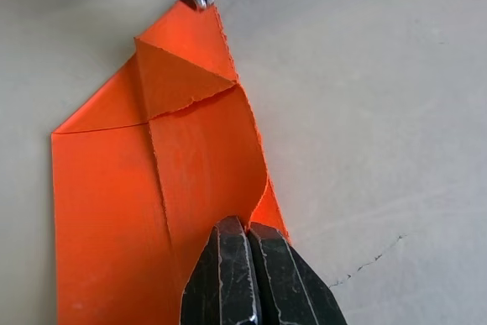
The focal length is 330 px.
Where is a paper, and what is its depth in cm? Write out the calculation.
Location: (158, 159)
Opposite edges: (54, 208), (262, 150)
Size in the image = sqrt((262 - 54)^2 + (208 - 150)^2) = 216 px
True size: about 7.3 cm
Depth = focal length * true size / size in the image = 330 * 7.3 / 216 = 11.2 cm
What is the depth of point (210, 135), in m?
0.118
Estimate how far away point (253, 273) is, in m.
0.070
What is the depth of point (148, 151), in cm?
11.8
